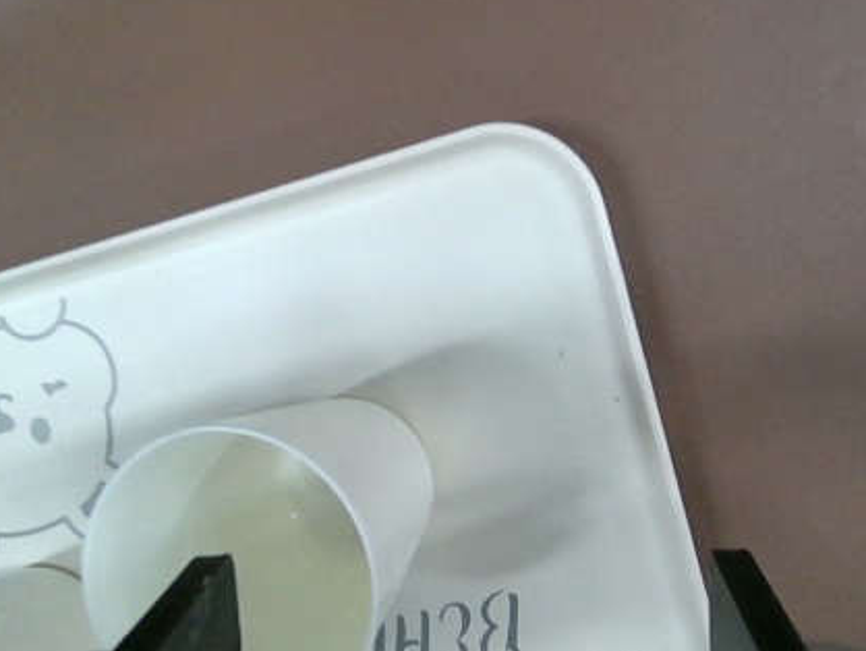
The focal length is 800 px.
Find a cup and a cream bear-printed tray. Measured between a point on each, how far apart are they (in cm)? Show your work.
Cup: pixel (357, 519), depth ~ 19.2 cm
Cream bear-printed tray: pixel (434, 280), depth ~ 26.3 cm
Difference across the image ~ 5.8 cm
Depth difference = 26.3 - 19.2 = 7.1 cm
Straight-line distance = sqrt(difference across the image**2 + depth difference**2) = sqrt(5.8**2 + 7.1**2) = 9.2 cm
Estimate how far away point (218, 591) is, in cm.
14.0
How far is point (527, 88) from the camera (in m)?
0.258
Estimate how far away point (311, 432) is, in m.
0.217
